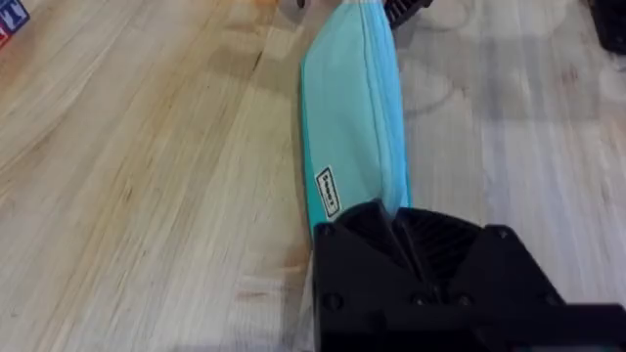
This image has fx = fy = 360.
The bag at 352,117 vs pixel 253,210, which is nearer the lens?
The bag at 352,117.
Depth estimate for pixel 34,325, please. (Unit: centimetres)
22.8 centimeters.
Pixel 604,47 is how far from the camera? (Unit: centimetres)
43.1 centimeters.
